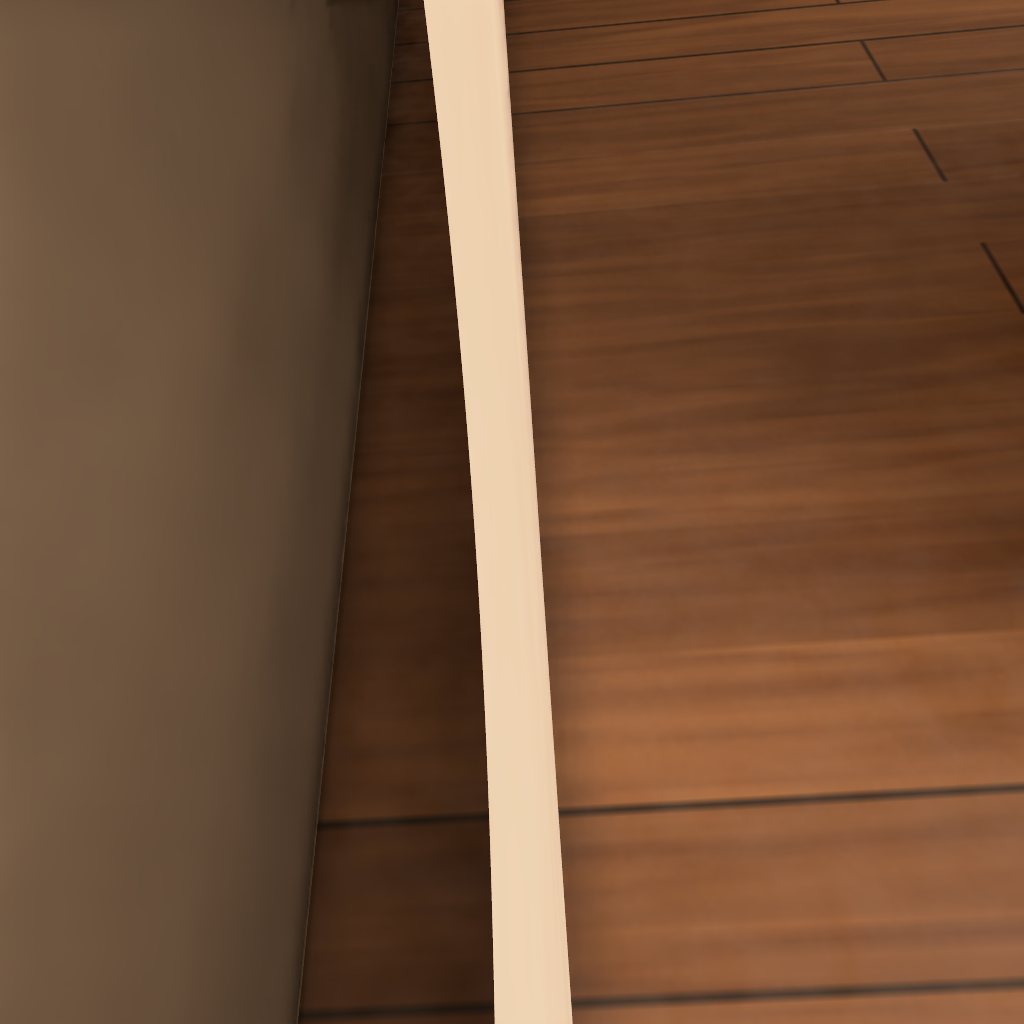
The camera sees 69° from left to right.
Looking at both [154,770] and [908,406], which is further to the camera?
[908,406]

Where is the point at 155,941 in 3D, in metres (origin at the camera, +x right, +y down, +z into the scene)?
(-0.174, 0.210, 0.366)

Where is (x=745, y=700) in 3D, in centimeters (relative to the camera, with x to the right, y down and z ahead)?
(20.2, 16.3, 64.6)

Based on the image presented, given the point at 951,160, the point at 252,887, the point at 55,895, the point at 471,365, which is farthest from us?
the point at 951,160

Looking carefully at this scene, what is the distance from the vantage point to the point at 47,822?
0.295 meters

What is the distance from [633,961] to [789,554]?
14.98 inches

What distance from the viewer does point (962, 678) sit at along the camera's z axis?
64.4 centimetres

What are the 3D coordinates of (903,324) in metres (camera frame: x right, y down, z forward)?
(0.458, -0.219, 0.875)

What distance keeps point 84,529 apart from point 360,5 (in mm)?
1015

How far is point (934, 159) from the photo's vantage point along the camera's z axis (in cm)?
104.1

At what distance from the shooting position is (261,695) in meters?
0.520

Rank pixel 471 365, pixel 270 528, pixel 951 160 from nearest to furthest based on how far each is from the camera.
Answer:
pixel 471 365
pixel 270 528
pixel 951 160

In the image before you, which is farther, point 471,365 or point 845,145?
point 845,145

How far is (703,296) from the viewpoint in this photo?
3.029 ft

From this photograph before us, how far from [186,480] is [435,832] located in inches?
13.80

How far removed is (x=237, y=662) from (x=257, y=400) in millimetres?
192

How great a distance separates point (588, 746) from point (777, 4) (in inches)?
52.93

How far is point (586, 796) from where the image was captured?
24.09 inches

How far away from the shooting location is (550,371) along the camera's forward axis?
0.872 meters

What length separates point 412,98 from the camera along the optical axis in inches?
48.22

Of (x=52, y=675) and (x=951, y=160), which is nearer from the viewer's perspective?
(x=52, y=675)

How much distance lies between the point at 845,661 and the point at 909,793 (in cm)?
11.4

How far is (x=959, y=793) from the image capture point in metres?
0.594
